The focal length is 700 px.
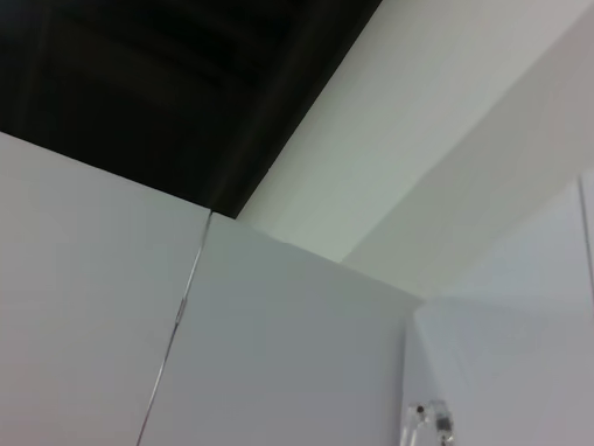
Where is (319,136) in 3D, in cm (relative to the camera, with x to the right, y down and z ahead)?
(7.7, -30.4, 246.7)

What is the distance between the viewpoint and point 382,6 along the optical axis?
2.309 metres

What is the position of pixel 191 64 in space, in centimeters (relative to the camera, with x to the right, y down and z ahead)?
(-46.5, -70.1, 312.7)

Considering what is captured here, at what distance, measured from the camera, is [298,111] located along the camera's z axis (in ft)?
9.276

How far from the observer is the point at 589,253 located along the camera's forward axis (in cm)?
78.3

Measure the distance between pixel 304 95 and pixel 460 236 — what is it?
1.600 m

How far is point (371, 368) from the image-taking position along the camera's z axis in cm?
107.6

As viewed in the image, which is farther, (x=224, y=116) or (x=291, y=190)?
(x=224, y=116)

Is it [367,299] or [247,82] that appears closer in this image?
[367,299]

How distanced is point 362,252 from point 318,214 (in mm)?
477

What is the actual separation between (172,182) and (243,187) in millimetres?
605

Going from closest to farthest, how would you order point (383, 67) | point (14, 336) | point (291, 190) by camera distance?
point (14, 336), point (383, 67), point (291, 190)

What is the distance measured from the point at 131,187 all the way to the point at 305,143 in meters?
1.615

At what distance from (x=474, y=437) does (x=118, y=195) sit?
0.587 m

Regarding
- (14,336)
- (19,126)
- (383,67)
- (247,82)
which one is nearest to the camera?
(14,336)

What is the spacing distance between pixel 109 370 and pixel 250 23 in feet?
7.254

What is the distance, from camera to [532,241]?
35.05 inches

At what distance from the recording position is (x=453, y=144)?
4.658 ft

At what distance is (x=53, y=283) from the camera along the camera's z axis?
941mm

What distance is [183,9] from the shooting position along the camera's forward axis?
292.1cm

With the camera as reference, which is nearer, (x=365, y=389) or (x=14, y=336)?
(x=14, y=336)

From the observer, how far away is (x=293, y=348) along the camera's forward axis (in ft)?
3.405

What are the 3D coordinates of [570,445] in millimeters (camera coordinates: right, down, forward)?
(268, 219, 709)
